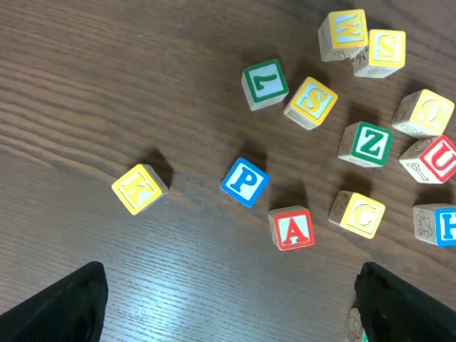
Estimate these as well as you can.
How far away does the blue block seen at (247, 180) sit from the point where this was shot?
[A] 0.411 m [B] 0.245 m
[B] 0.245 m
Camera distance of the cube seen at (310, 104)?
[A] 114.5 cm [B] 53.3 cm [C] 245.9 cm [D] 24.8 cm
[D] 24.8 cm
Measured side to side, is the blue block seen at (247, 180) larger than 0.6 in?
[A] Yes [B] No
[A] Yes
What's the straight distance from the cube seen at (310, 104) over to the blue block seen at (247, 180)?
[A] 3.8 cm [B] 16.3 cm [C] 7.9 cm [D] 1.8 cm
[C] 7.9 cm
